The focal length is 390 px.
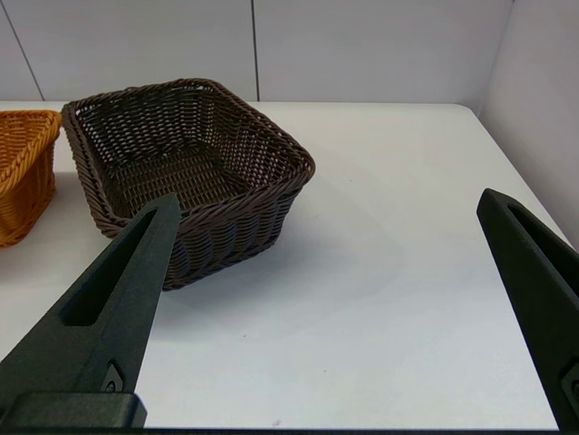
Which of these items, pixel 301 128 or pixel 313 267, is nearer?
pixel 313 267

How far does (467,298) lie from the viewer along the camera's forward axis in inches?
14.62

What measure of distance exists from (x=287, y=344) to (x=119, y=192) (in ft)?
0.944

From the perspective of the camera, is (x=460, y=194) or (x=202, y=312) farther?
(x=460, y=194)

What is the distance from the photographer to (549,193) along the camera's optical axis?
1.708ft

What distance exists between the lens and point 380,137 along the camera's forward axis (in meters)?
0.617

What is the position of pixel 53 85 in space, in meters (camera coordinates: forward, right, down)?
(0.711, -0.432, -0.241)

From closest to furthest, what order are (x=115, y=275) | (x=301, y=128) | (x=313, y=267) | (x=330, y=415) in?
(x=115, y=275)
(x=330, y=415)
(x=313, y=267)
(x=301, y=128)

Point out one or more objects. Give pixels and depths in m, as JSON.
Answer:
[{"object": "dark brown basket", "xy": [189, 175], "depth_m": 0.506}]

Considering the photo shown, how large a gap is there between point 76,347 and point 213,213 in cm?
25.6

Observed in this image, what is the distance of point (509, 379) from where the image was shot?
1.012ft

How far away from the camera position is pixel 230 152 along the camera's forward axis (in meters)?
0.495

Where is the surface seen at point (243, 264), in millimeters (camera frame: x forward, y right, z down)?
(408, -48, 49)

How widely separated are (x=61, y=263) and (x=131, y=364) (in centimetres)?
38.5

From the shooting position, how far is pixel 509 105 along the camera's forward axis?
62.2 centimetres

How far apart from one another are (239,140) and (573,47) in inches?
16.82

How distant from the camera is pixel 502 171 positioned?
54.1 cm

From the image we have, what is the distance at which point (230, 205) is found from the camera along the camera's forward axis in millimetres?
328
